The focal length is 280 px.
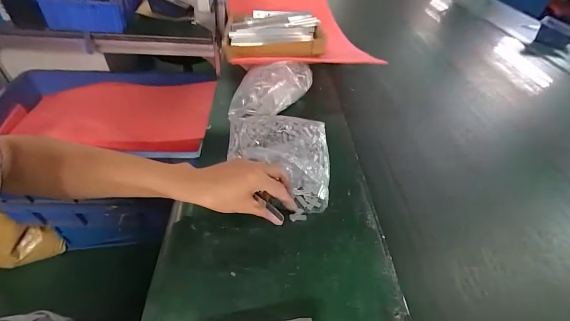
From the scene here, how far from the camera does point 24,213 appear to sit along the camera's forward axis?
80.5 cm

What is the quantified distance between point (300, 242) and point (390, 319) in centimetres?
13.8

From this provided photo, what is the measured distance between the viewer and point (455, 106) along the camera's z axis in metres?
0.898

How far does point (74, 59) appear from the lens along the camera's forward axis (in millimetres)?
859

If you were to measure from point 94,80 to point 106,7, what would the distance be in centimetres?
26.6

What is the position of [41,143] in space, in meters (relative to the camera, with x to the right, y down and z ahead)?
(-0.293, -0.020, 0.337)

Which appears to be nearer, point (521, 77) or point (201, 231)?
point (201, 231)

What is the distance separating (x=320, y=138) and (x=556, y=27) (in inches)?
42.58

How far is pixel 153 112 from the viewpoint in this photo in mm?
939

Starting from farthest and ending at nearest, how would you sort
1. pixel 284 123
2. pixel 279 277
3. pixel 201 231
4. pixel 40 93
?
1. pixel 40 93
2. pixel 284 123
3. pixel 201 231
4. pixel 279 277

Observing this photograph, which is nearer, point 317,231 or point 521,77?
point 317,231

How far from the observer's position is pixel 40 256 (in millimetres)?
1004

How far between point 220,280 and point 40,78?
94.7 centimetres

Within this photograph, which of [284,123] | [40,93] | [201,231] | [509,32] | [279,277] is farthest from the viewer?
[509,32]

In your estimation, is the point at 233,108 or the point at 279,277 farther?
the point at 233,108

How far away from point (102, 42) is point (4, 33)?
252mm

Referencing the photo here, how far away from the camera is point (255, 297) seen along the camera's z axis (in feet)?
1.094

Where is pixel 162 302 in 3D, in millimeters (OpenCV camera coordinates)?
(-141, 163, 322)

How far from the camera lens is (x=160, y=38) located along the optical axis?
32.27 inches

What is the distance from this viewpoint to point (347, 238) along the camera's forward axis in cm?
39.3

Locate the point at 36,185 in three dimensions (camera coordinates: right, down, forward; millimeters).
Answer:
(-301, 30, 339)

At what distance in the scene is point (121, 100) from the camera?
943mm

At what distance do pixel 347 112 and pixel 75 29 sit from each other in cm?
76.7
